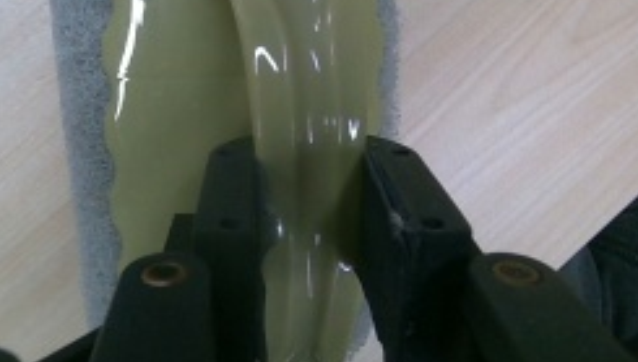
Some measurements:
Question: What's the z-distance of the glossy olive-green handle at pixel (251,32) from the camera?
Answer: 9.6 cm

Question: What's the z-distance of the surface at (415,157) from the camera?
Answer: 10.1 cm

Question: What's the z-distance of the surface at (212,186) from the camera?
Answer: 8.6 cm

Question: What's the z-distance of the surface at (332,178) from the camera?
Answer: 10.7 cm

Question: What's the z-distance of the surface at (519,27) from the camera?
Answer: 20.6 cm

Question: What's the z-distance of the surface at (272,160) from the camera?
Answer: 10.0 cm

